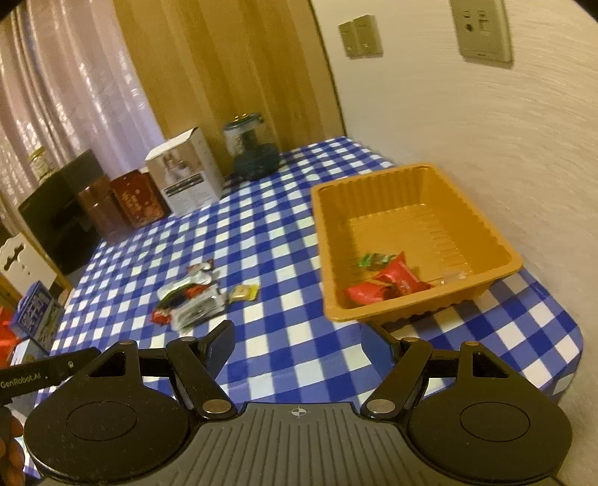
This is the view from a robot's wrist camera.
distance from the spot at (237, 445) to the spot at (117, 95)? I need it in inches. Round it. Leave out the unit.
71
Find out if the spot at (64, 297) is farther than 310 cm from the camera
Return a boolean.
False
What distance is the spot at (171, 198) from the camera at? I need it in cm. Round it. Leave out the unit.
66
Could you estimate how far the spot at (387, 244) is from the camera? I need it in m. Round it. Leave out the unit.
0.40
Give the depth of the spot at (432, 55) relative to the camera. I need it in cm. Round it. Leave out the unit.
29
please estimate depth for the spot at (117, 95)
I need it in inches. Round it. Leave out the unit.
45
